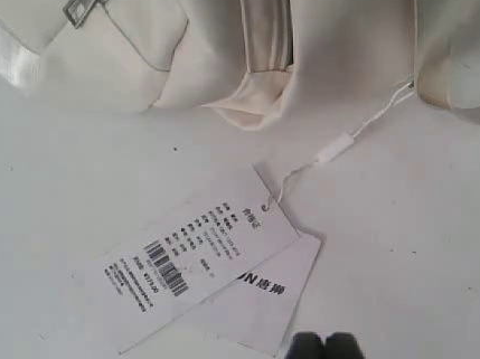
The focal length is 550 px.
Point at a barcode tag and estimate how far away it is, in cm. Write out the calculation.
Location: (219, 234)
Endpoints: (92, 317), (261, 207)
Span in the image = √((261 - 92)² + (317 - 207)²) = 202 px
Actual span ≈ 10.0 cm
Depth = focal length × actual span / span in the image = 550 × 10.0 / 202 = 27.2 cm
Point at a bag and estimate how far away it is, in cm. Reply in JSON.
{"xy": [112, 47], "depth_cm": 24.0}
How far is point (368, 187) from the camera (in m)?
0.306
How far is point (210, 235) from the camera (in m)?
0.290
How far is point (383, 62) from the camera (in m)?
0.249
